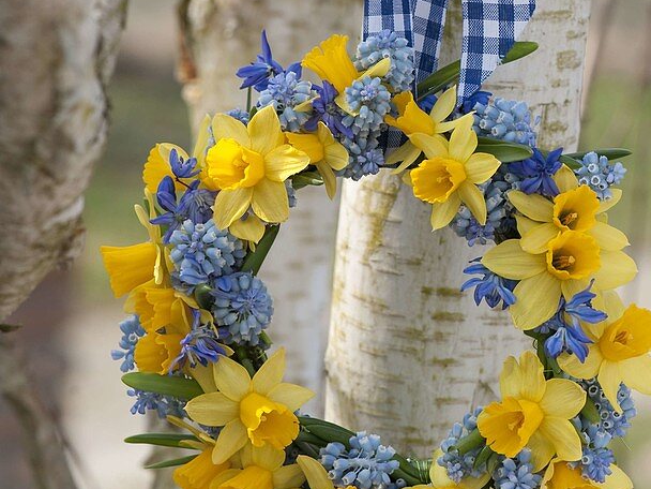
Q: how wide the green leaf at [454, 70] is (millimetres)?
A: 8
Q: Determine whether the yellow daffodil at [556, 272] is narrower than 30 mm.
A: no
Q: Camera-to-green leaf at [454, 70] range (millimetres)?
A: 735
